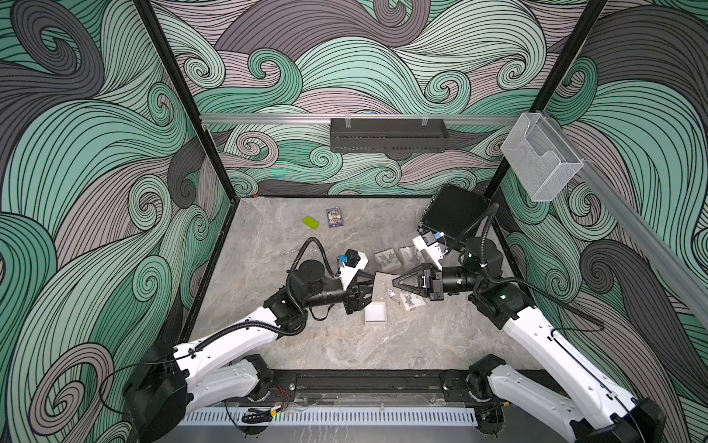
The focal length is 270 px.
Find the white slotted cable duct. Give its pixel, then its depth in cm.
(454, 416), 71.3 cm
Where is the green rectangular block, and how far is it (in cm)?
(309, 220), 112.0 cm
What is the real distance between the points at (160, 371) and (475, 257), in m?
0.61
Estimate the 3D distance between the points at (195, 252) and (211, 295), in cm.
17.4
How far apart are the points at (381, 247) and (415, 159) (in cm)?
40.6
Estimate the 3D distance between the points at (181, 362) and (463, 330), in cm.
77.5
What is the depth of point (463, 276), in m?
0.59
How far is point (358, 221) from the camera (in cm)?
114.8
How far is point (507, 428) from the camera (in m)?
0.69
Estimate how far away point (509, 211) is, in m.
1.12
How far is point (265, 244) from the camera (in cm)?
106.8
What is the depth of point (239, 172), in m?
1.18
